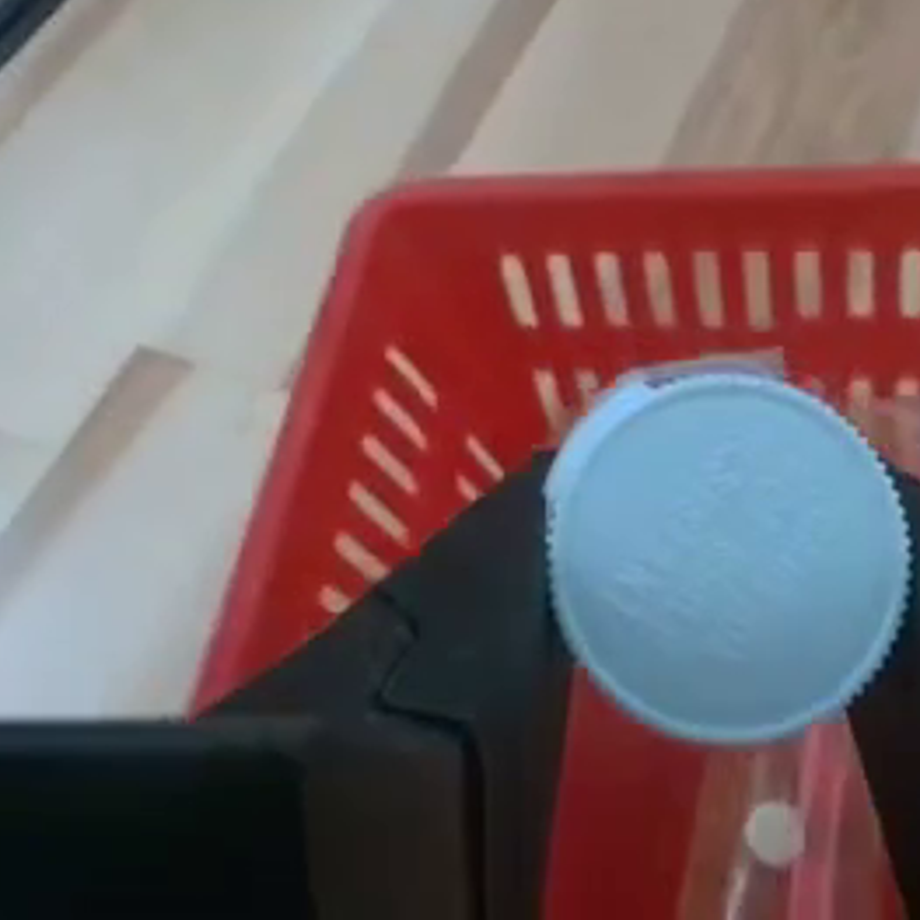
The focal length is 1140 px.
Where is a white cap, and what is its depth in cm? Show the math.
Position in the image: (722, 498)
Edge pixels: (727, 376), (727, 743)
Span in the image = 743 - 376 = 367 px
Actual span: about 2.5 cm
Depth = focal length * actual span / span in the image = 1140 * 2.5 / 367 = 7.8 cm
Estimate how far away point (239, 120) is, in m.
0.274
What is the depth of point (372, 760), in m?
0.041
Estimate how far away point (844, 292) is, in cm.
16.0
